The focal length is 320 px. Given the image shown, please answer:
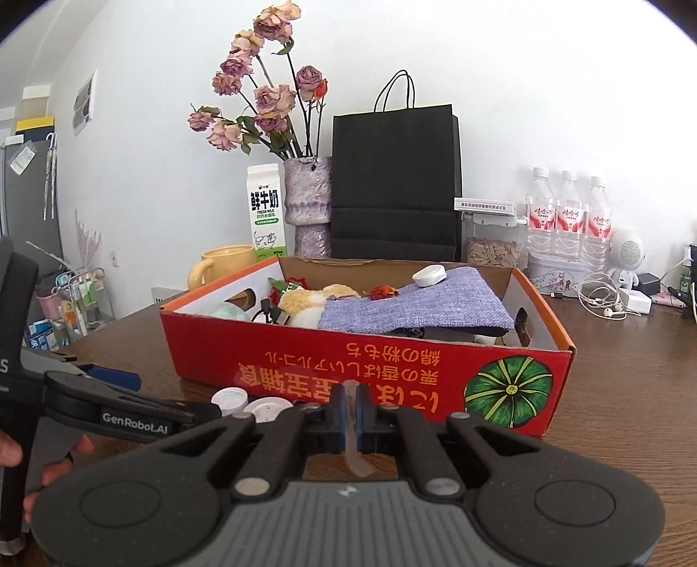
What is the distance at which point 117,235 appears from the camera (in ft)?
4.171

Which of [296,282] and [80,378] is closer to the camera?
[80,378]

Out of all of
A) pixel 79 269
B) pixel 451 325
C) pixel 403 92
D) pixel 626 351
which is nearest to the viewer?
pixel 451 325

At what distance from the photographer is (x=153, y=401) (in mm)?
150

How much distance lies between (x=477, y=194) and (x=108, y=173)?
165.0 cm

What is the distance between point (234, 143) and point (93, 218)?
1.457m

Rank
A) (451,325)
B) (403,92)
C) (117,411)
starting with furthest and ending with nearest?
1. (403,92)
2. (451,325)
3. (117,411)

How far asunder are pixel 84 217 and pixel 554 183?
7.417 feet

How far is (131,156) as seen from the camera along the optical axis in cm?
105.1

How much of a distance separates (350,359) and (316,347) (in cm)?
2.4

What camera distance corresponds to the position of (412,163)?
1.779 ft

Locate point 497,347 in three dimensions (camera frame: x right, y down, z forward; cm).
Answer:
(8.7, 1.9, 17.7)

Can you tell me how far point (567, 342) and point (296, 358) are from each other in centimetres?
18.3

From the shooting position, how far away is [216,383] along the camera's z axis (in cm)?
26.5

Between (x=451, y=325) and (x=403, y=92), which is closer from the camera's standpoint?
(x=451, y=325)

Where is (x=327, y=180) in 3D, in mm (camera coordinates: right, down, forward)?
(-47, -280, 635)

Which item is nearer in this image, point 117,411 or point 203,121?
point 117,411

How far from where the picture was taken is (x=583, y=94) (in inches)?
16.30

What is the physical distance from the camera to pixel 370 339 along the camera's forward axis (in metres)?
0.199

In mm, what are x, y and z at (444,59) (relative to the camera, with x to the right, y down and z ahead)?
(205, -551, 516)

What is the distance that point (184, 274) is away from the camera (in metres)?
1.095

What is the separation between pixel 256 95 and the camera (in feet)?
1.650

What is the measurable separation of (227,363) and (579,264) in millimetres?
551
